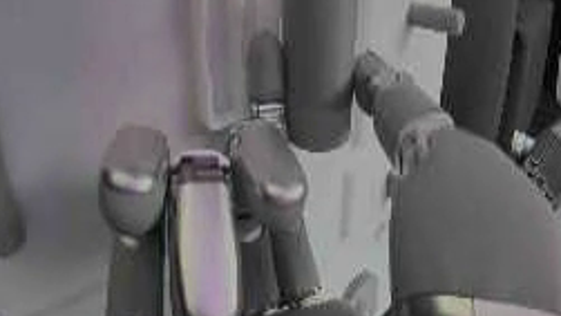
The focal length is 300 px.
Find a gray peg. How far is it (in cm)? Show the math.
Pixel: (318, 57)
Endpoints: (284, 63), (354, 63)
Apparent size = 354 - 284 = 70 px
Actual size ≈ 2.8 cm
Depth = focal length · actual size / apparent size = 300 · 2.8 / 70 = 12.0 cm
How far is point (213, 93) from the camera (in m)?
0.129
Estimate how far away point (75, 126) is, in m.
0.092
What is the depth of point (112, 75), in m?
0.099
